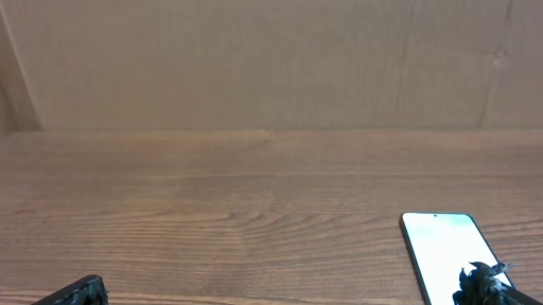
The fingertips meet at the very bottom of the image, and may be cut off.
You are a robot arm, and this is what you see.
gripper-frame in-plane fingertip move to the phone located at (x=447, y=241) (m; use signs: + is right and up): (0.171, -0.140)
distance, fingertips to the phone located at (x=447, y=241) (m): 0.301
